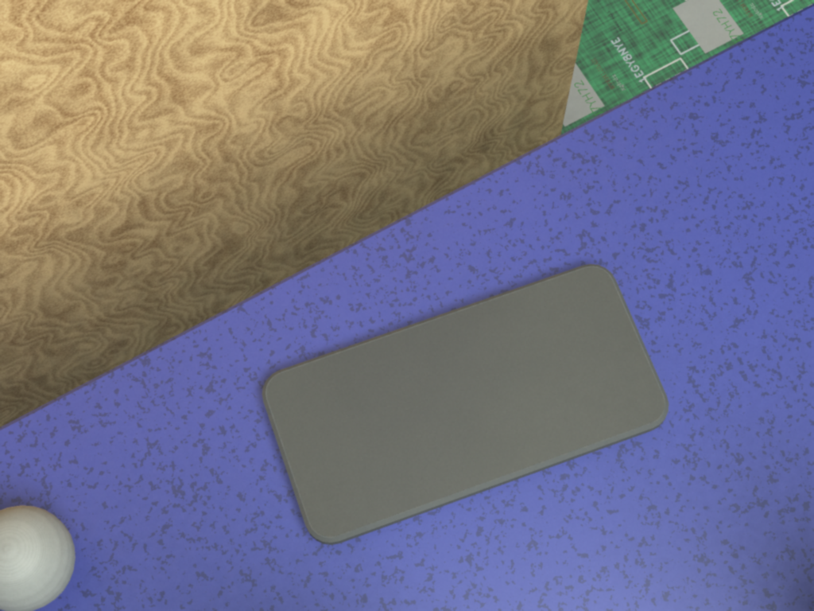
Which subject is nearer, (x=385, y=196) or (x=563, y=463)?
(x=563, y=463)

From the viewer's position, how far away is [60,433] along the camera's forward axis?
0.586m

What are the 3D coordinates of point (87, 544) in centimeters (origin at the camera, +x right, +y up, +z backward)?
(-12.6, -9.4, -57.1)

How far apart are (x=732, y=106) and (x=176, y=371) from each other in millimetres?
265

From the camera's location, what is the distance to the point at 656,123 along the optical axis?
0.631 meters

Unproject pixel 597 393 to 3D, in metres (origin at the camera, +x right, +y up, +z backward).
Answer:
(0.076, -0.035, -0.581)

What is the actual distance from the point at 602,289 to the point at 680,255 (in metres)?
0.040

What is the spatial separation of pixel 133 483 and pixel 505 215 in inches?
7.47

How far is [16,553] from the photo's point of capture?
1.739 ft

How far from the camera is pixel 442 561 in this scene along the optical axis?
1.862 feet

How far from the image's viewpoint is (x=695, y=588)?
56.3 centimetres

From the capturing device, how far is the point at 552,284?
1.960 feet

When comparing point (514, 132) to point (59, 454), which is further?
point (514, 132)

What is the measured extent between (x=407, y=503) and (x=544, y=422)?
0.209 feet

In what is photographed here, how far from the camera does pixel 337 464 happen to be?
0.572 metres

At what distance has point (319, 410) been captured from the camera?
0.580 metres

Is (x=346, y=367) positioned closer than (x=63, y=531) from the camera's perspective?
No
